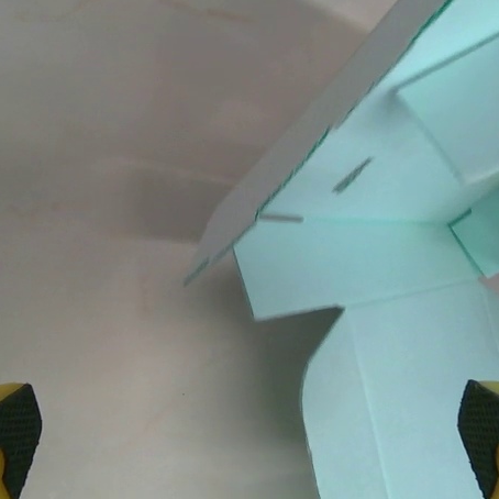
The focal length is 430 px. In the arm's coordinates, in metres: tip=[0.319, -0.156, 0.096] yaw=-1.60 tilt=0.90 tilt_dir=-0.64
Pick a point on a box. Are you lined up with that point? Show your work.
Box: at (385, 255)
Where the gripper would land, going straight down: (120, 385)
Gap right in the picture ≈ 0.111 m
Gap up in the picture ≈ 0.055 m
Picture right, in the arm's axes = (cos(yaw), sin(yaw)) = (cos(-1.60), sin(-1.60)) = (-0.029, -1.000)
Picture up, in the arm's axes = (-sin(yaw), cos(yaw)) = (1.000, -0.029)
Move = gap right × picture right + gap up × picture up = 0.111 × (-0.029, -1.000) + 0.055 × (1.000, -0.029) = (0.052, -0.113) m
New position = tip + move = (0.319, -0.156) + (0.052, -0.113) = (0.371, -0.269) m
Distance to move = √(0.052² + (-0.113)²) = 0.124 m
Lined up (within 0.02 m)? 0.124 ≥ 0.02, so no
